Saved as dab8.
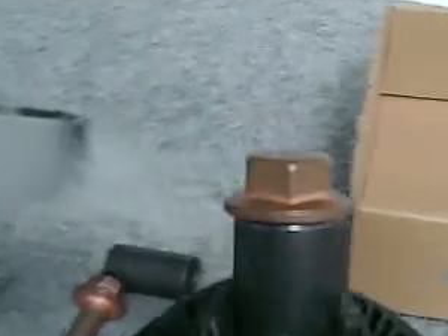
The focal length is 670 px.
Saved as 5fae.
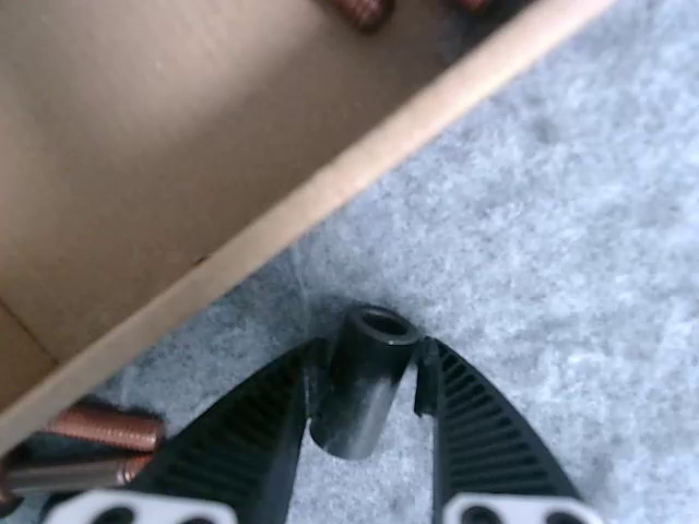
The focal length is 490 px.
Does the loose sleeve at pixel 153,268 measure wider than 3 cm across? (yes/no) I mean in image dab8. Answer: no
